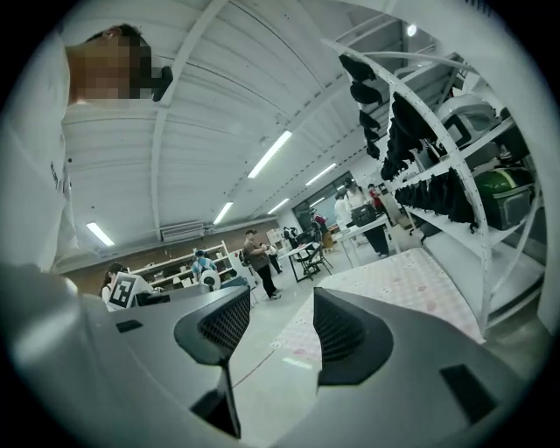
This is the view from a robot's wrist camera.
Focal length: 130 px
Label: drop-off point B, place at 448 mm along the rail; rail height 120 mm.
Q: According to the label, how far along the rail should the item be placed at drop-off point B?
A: The item should be placed at 448 mm along the rail.
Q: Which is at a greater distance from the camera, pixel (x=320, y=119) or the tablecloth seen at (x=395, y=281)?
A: pixel (x=320, y=119)
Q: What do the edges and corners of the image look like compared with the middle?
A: Dark, with a round fisheye vignette.
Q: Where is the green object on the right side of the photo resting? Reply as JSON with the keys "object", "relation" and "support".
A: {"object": "green object", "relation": "on", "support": "white shelf"}
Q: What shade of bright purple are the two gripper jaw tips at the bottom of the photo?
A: They aren't purple; they're black.
